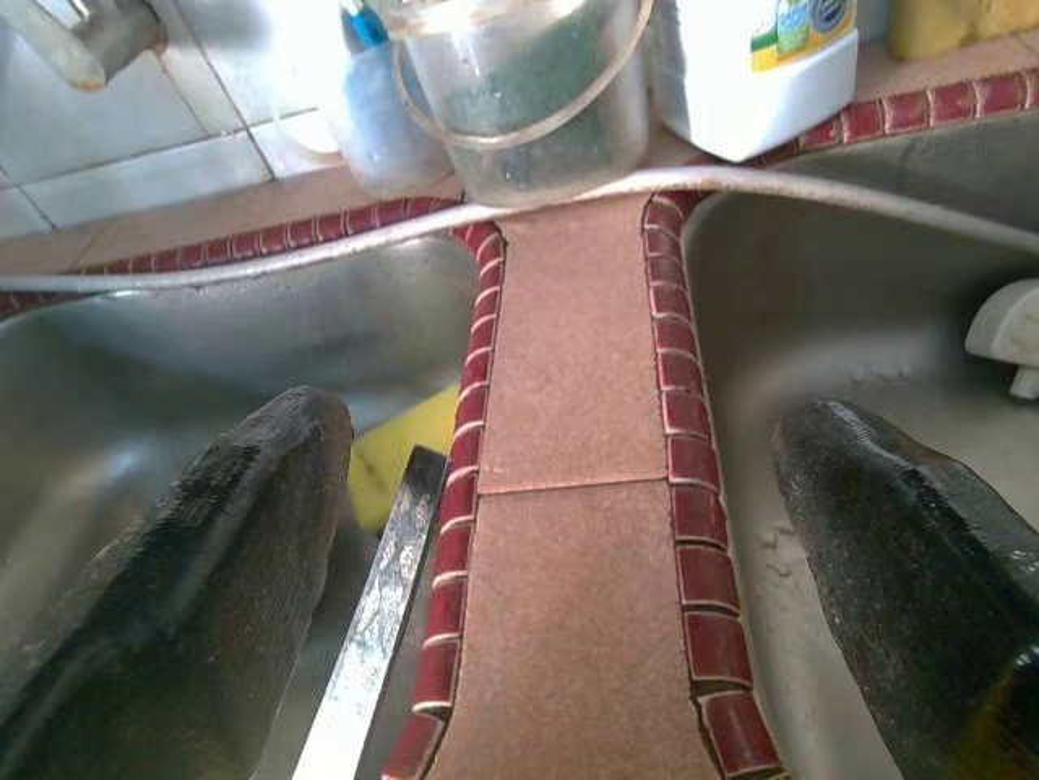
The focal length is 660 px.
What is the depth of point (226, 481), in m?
0.071
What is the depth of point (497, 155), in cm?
29.5
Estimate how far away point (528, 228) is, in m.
0.319
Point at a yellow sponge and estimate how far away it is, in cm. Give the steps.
Position in the image: (380, 454)
Opposite edges: (352, 503), (454, 385)
Size in pixels = sqrt((454 - 352)**2 + (503 - 385)**2) = 156 px
Real size ~ 9.8 cm
Depth = focal length * real size / size in pixels = 660 * 9.8 / 156 = 41.5 cm
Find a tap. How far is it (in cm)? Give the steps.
Position in the image: (114, 31)
Opposite edges: (31, 45), (161, 45)
Size in pixels = 161 - 31 = 130 px
Real size ~ 7.2 cm
Depth = focal length * real size / size in pixels = 660 * 7.2 / 130 = 36.6 cm
